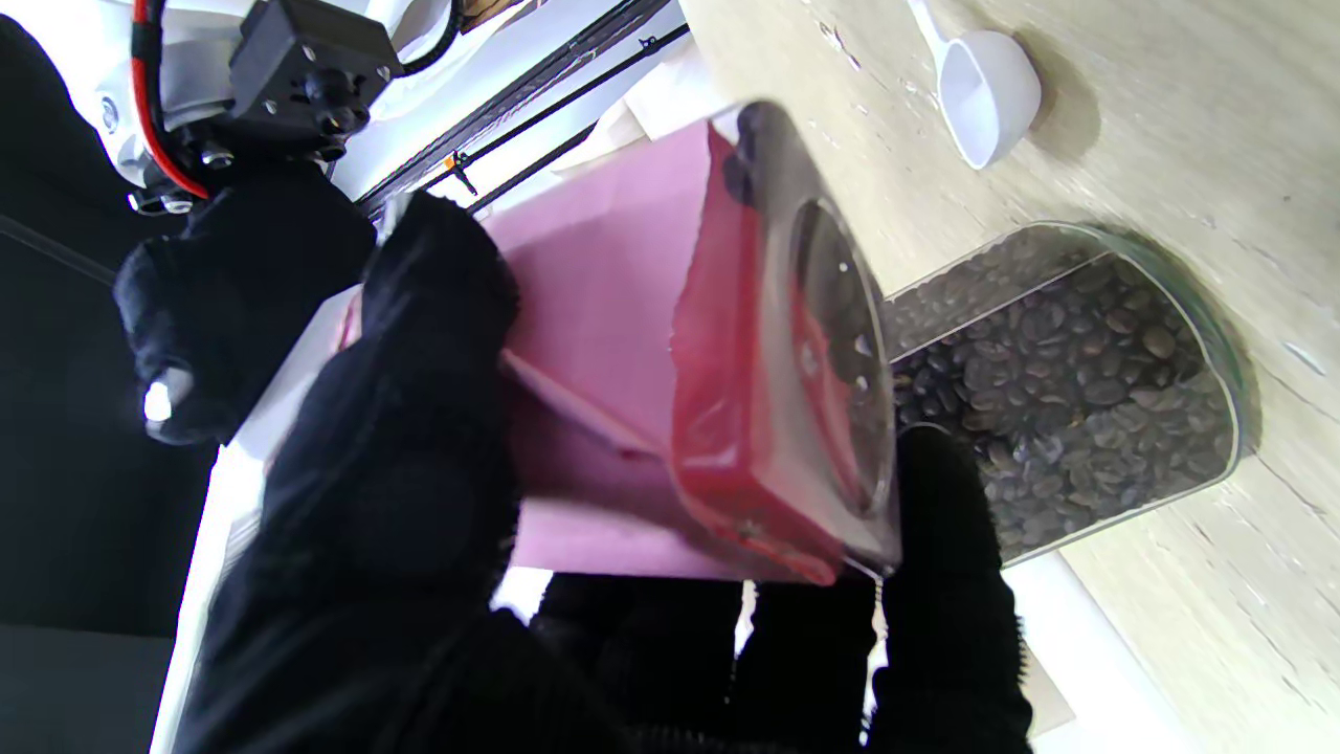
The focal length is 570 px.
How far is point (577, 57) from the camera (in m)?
2.76
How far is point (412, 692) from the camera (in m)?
0.05
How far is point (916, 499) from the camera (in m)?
0.11
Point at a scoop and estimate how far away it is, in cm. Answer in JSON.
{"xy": [988, 82], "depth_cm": 20.5}
